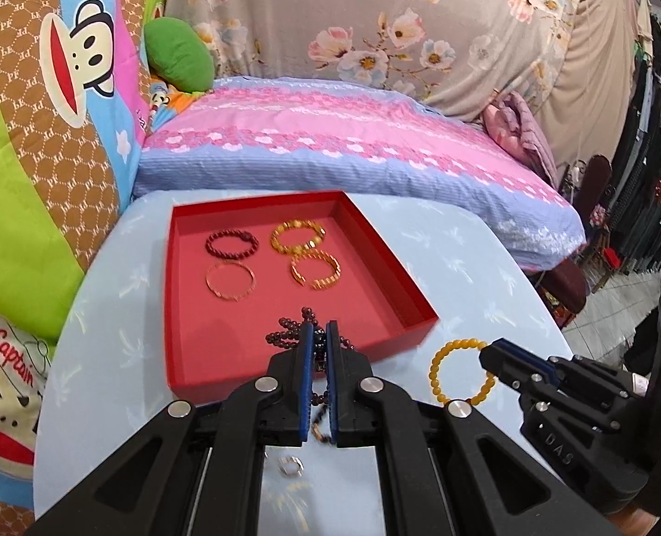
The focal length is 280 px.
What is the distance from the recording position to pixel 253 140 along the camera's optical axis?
51.6 centimetres

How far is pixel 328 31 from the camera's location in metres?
0.84

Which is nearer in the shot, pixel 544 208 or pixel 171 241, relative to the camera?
pixel 171 241

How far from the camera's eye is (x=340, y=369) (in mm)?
88

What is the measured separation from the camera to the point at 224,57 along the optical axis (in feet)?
2.82

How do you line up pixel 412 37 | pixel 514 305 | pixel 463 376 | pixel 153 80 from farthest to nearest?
pixel 412 37
pixel 153 80
pixel 514 305
pixel 463 376

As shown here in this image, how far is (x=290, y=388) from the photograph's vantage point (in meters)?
0.08

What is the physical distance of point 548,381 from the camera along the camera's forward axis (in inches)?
4.71

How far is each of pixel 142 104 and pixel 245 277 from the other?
18.92 inches

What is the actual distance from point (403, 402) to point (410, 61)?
1.33 meters

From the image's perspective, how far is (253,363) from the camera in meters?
0.25

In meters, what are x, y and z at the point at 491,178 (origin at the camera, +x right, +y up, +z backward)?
(0.435, 0.235, -0.648)

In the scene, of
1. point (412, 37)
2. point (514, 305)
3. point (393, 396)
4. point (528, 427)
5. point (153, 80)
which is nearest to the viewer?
point (393, 396)

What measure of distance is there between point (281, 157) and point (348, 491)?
50.0 centimetres

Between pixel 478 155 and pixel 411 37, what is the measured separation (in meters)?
0.61

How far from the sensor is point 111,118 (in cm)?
29.9

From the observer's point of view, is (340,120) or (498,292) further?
(340,120)

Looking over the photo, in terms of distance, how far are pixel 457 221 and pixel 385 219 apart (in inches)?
6.15

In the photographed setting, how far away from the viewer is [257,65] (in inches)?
36.81

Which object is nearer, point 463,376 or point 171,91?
point 463,376

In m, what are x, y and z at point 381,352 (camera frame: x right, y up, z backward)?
(0.047, -0.077, -0.249)

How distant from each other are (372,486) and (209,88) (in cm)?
109.9

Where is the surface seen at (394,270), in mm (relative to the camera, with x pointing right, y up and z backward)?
(71, -3, -310)
